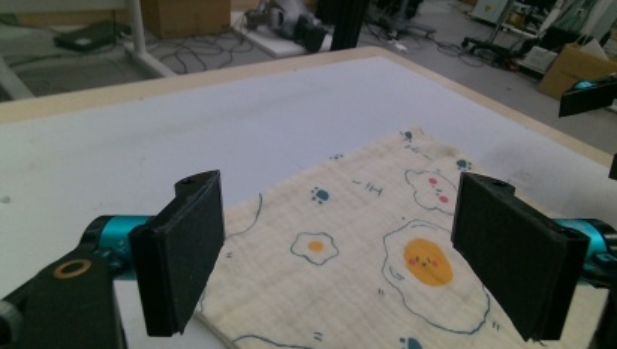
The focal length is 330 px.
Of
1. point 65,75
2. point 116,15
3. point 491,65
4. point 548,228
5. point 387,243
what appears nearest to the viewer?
point 548,228

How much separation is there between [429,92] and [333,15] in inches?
107.79

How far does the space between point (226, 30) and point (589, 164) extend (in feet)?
7.983

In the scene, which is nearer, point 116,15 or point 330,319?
point 330,319

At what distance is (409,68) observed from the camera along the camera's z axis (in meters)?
0.571

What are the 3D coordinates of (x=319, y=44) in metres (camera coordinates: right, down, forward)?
(0.078, -0.916, 2.284)

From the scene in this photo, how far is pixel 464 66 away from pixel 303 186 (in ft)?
9.783

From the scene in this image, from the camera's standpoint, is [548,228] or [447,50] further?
[447,50]

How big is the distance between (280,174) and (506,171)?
242 millimetres

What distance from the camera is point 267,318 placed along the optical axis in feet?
0.577

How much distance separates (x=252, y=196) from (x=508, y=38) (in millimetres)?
4135

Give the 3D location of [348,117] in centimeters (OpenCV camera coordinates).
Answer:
(4.5, -6.4, 36.7)

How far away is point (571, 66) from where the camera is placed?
95.17 inches

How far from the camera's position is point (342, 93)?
41.4 cm

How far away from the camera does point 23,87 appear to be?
1310mm

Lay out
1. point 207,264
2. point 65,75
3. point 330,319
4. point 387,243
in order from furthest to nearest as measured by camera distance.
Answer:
point 65,75
point 387,243
point 330,319
point 207,264

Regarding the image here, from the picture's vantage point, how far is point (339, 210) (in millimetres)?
250

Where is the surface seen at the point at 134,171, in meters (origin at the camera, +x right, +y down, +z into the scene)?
(-0.131, -0.002, 0.243)

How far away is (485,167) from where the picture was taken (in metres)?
0.340

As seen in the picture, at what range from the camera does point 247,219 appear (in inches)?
8.93

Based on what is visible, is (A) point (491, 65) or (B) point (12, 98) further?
(A) point (491, 65)

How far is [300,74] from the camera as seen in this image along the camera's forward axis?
43.7 centimetres

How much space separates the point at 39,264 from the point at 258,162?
157mm
